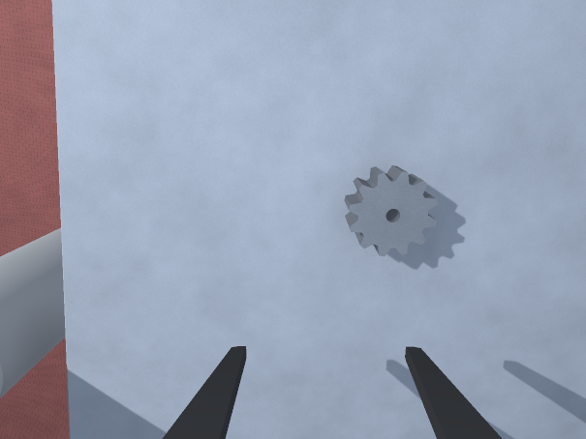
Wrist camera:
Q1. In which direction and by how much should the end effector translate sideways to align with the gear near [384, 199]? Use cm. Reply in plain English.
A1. Compared with the fingertips, the gear near [384, 199] sits off to the side by 3.4 centimeters right.

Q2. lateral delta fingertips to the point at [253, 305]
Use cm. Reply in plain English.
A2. In the left-right direction, the point at [253, 305] is displaced from the claw by 4.7 centimeters left.

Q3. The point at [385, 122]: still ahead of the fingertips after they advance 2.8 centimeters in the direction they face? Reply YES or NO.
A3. YES.

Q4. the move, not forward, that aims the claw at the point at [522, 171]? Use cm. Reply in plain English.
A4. In the wrist camera view, aligning the jaws with the point at [522, 171] takes a move of 12.5 centimeters right and 7.4 centimeters up.

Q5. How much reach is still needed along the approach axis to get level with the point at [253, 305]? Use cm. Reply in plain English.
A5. The forward offset of the point at [253, 305] from the gripper's fingertips along the gripper's axis is 7.2 centimeters.

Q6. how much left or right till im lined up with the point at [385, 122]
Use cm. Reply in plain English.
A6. The lateral move that lines the hand up with the point at [385, 122] is 3.7 centimeters right.

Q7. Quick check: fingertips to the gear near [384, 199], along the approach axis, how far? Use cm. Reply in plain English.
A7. The approach depth from the fingertips to the gear near [384, 199] is about 4.9 centimeters.

